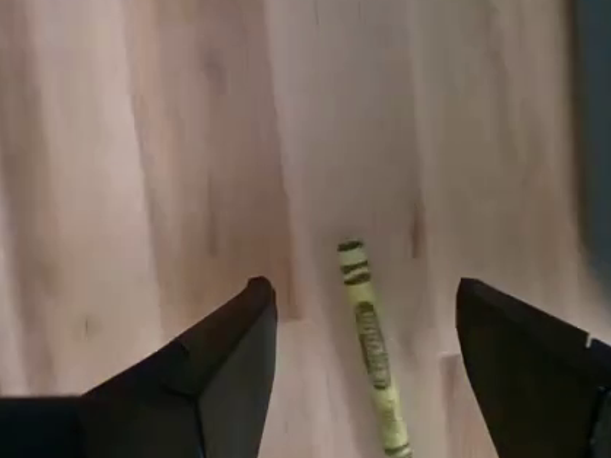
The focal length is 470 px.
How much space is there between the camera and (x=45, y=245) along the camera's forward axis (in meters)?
0.152

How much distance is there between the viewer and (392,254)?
0.154 metres

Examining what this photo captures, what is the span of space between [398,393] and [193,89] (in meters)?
0.119

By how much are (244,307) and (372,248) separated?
0.074 m

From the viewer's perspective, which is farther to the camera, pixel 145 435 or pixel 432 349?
pixel 432 349

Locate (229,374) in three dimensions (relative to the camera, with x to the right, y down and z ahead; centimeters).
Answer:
(-1.1, 2.1, 6.9)

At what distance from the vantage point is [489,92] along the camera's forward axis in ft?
0.494

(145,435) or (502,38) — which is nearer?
(145,435)

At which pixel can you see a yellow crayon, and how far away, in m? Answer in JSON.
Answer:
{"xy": [372, 349], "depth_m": 0.149}

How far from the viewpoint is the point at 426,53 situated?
14.9 centimetres

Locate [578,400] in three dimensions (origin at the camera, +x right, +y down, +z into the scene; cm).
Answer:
(3.7, 2.3, 6.2)

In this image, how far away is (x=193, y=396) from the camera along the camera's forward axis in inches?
2.29

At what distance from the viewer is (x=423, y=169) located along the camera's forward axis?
0.499 feet

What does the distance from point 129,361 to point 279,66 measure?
106 millimetres

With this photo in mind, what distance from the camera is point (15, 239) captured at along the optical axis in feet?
0.497

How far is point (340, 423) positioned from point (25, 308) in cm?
10.7

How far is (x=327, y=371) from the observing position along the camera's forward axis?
156mm
